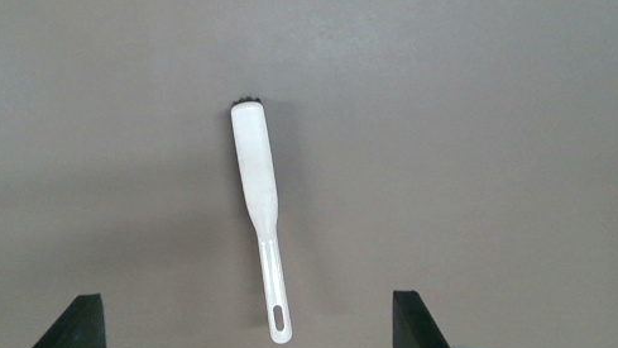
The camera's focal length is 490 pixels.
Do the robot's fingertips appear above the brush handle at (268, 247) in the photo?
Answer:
no
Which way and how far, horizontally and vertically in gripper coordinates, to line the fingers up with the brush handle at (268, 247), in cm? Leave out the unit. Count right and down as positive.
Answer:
[-0.1, 13.8]
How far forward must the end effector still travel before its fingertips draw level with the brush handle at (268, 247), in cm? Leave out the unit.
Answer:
40.9
